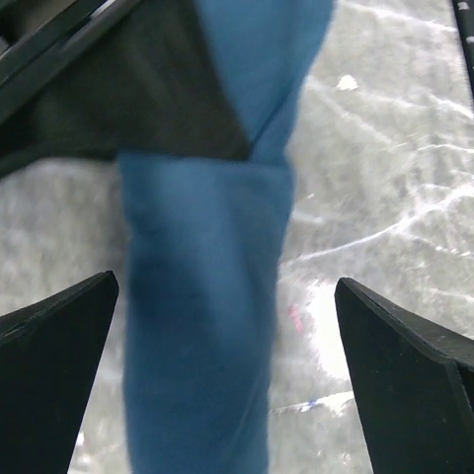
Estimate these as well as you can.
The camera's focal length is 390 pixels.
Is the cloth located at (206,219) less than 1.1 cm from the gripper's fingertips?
No.
